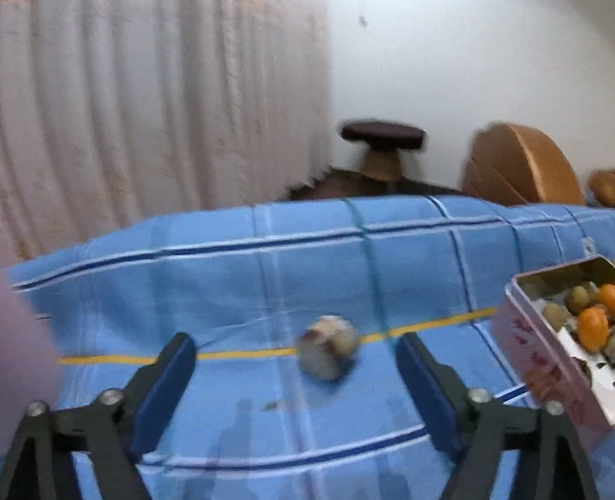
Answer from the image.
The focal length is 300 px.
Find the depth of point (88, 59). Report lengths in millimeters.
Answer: 520 mm
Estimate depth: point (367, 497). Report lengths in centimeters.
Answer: 10.6 cm
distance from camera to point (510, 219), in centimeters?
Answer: 23.4 cm
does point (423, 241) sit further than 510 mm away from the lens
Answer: no
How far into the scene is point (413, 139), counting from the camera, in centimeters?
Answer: 170.7 cm
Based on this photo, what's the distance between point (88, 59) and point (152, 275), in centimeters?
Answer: 82.9 cm
